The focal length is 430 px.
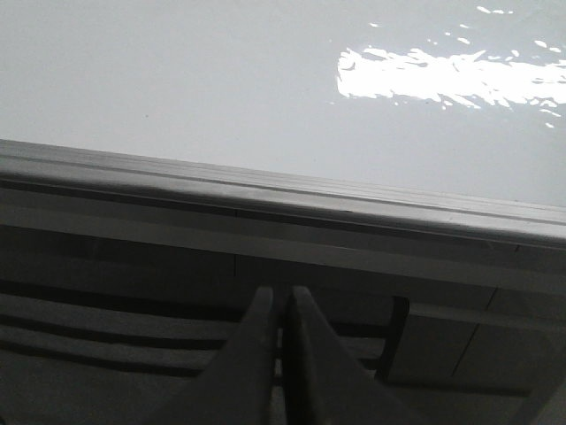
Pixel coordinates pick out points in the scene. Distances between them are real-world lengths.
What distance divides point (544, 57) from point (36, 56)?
0.969 ft

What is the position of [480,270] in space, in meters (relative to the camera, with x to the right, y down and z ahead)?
(0.117, 0.045, 0.261)

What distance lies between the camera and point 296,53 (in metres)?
0.257

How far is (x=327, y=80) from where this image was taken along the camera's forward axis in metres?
0.254

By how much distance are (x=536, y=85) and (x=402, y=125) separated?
0.078m

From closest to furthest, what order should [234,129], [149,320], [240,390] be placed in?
1. [240,390]
2. [234,129]
3. [149,320]

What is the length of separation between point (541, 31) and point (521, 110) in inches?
1.92

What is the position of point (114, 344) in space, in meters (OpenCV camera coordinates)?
(-0.154, 0.137, 0.402)

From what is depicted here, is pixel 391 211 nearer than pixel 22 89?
Yes

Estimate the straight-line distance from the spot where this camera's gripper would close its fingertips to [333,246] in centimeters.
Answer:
14.6

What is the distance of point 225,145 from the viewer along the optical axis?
0.250 m

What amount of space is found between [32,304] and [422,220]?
0.334 m

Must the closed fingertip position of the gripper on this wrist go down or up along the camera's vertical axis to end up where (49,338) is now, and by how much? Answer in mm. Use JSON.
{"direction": "down", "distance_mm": 99}

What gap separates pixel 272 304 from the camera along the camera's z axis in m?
0.101

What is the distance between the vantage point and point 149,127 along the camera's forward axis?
253 mm

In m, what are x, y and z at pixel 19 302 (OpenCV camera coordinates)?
(-0.228, 0.092, 0.380)

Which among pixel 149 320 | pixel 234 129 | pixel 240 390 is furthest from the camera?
pixel 149 320

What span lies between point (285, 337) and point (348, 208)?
13.3 cm

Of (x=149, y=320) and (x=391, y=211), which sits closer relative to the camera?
(x=391, y=211)

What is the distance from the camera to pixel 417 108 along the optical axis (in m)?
0.249

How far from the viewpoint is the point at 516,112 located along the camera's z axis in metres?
0.246

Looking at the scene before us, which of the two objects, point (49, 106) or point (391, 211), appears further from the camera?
point (49, 106)

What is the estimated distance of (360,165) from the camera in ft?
0.805

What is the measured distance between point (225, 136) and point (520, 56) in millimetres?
174

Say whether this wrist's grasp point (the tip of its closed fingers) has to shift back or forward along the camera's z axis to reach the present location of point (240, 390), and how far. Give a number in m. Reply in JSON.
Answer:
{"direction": "back", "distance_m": 0.048}

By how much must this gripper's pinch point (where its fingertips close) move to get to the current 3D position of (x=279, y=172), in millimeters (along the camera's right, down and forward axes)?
(-2, -46, 130)

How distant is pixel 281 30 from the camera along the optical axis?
260mm
